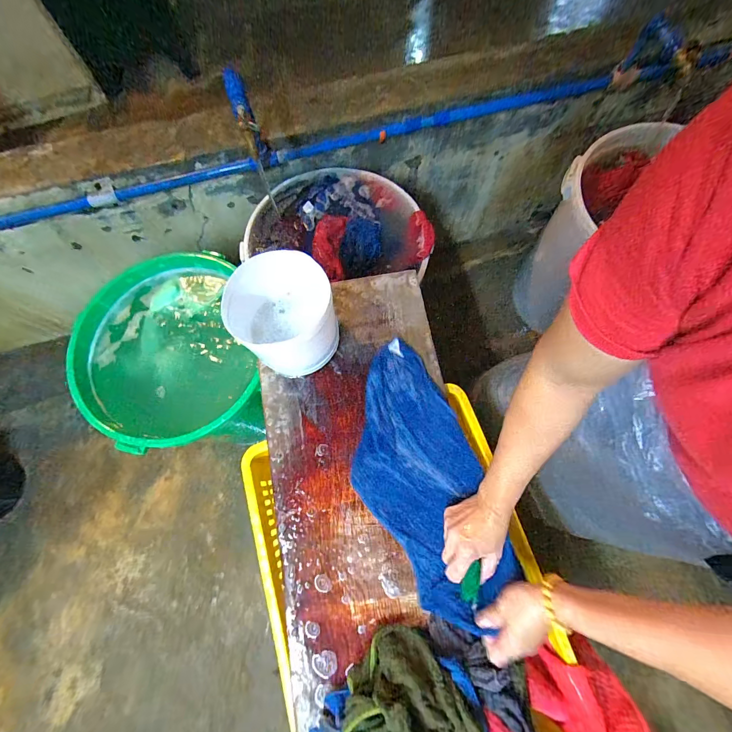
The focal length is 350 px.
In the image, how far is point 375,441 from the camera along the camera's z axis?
23.48 inches

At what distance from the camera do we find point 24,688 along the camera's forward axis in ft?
3.623

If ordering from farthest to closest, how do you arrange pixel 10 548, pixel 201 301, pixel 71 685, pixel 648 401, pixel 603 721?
pixel 10 548, pixel 71 685, pixel 201 301, pixel 603 721, pixel 648 401

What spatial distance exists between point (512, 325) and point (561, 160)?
0.554m

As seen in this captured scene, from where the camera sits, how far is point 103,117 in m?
1.640

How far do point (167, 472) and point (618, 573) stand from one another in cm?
136.6

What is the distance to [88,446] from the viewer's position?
1282 mm

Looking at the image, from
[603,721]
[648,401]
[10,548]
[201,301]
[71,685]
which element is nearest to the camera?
[648,401]

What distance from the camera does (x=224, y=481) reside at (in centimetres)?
117.7

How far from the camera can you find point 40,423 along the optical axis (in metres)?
1.286

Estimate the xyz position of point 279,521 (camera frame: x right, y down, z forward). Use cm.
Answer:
(-14.1, 25.3, 56.9)

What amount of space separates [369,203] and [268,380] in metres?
0.518

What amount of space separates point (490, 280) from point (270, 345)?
1079 millimetres

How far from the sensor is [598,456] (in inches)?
20.94

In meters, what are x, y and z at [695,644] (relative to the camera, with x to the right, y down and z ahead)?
(0.302, 0.255, 0.320)

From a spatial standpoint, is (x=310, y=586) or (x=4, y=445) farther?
(x=4, y=445)

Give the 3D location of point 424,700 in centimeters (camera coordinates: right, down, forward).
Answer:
(7.1, 40.2, 42.1)

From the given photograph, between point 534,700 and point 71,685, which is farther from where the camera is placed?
point 71,685

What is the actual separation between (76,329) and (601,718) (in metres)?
1.192

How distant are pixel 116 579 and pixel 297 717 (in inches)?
36.97

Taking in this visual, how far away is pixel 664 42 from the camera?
882 mm

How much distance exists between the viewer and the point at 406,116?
82.7cm

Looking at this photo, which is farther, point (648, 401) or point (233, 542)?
point (233, 542)
